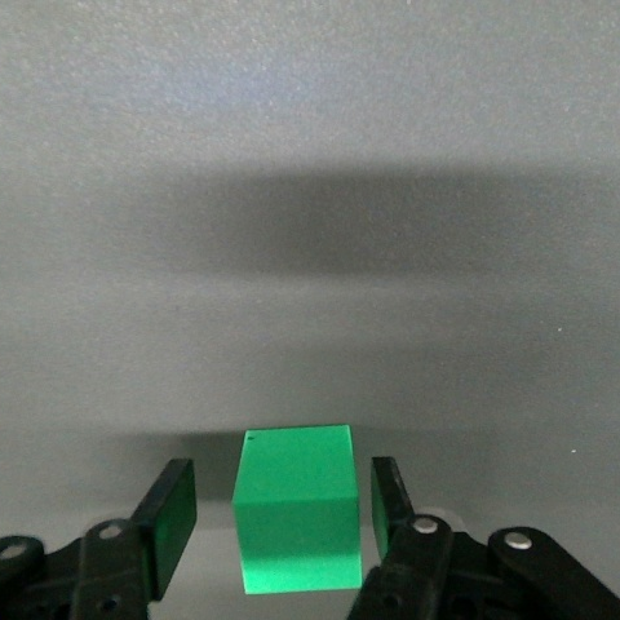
At its longest, the green cube at pixel (297, 506) measures roughly 4.6 cm.
The span of the green cube at pixel (297, 506) from edge to edge is 3.3 cm.
From the viewpoint of this photo, the green cube at pixel (297, 506) is 13.2 cm away.
